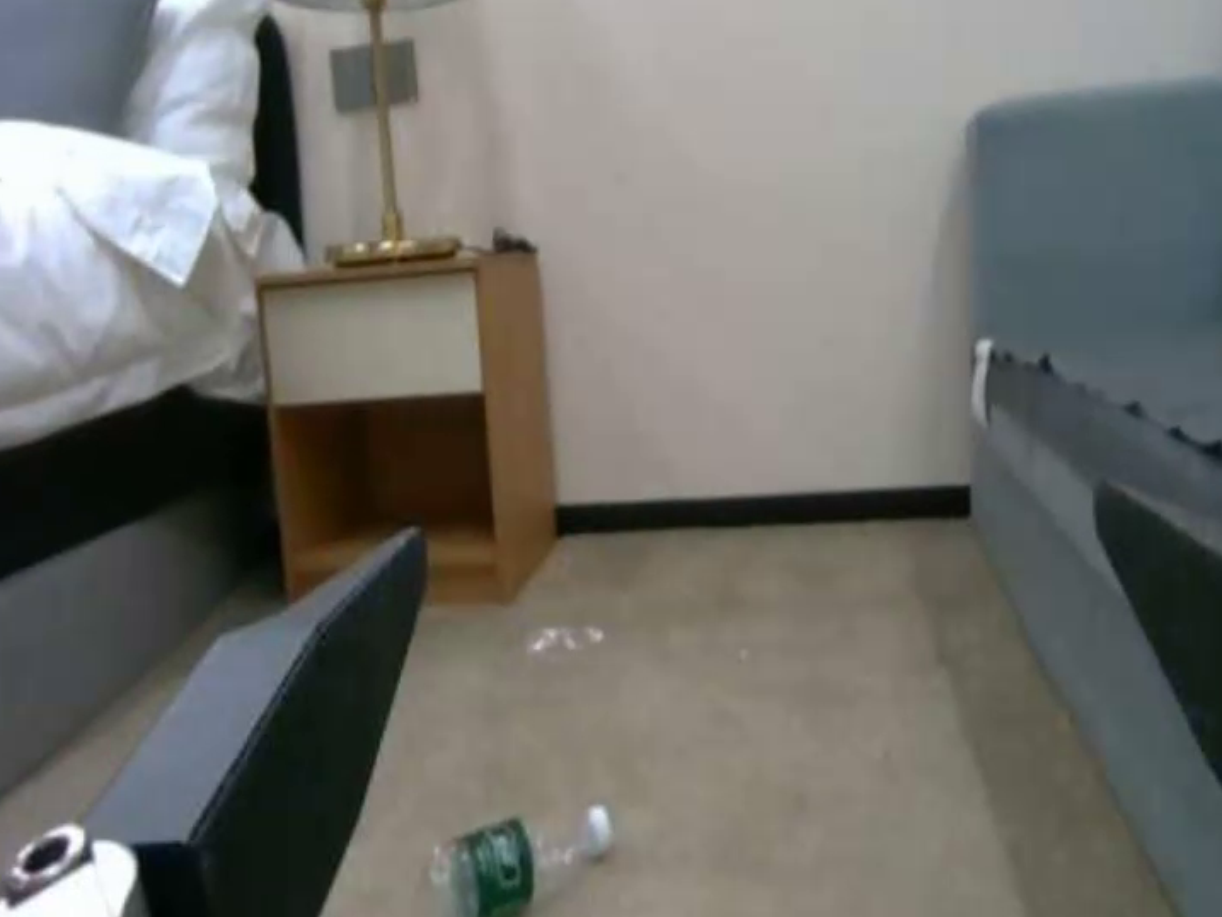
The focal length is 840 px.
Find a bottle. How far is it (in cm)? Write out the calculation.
Pixel: (489, 873)
Endpoints: (445, 900), (610, 818)
Apparent span = √((610 - 445)² + (900 - 818)²) = 184 px
True span ≈ 16.3 cm
Distance = focal length · true span / apparent span = 840 · 16.3 / 184 = 74.4 cm
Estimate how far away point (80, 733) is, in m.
1.081
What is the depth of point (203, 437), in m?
1.398
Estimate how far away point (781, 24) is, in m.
1.538
